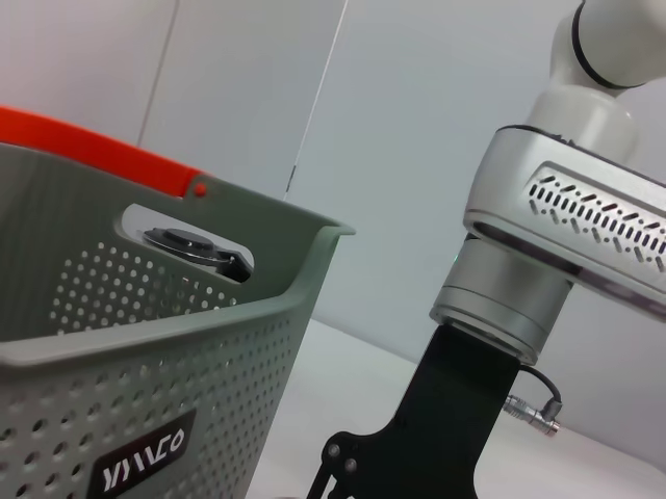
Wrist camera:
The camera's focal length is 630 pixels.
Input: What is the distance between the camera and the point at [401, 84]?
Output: 89.4 centimetres.
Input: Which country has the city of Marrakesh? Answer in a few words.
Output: Morocco.
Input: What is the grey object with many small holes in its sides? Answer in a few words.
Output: A plastic basket.
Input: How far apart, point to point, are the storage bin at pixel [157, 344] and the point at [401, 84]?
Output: 75.7 centimetres.
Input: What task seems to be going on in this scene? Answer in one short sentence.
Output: A robot arm seems to be working at a basket, perhaps to put something in or take something out.
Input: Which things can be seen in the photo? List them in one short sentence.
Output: There is a grey perforated basket with a red strip on its rim, a robot arm with a black attachment and a cable connector, a dark object seen through the basket's handle opening, a white surface and pale wall panels.
